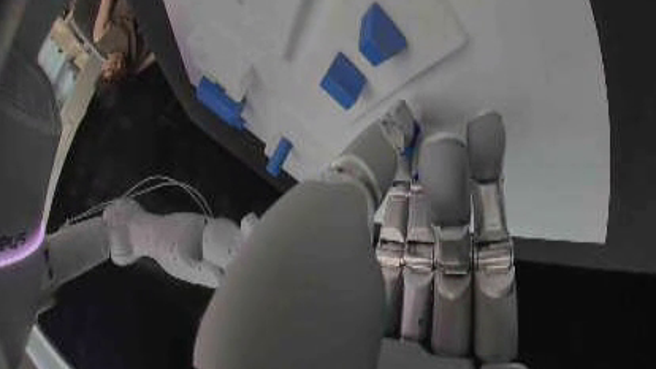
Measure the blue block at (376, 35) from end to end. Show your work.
Actual size ~ 1.8 cm
Opposite edges: (363, 19), (393, 56)
Apparent size = sqrt((393 - 363)**2 + (56 - 19)**2) = 48 px
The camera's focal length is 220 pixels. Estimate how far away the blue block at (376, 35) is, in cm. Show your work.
Distance = focal length * actual size / apparent size = 220 * 1.8 / 48 = 8.2 cm
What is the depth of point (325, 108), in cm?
17.1
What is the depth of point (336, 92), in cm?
11.3
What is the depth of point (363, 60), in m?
0.107
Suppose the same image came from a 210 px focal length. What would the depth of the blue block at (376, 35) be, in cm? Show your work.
Distance = focal length * actual size / apparent size = 210 * 1.8 / 48 = 7.9 cm
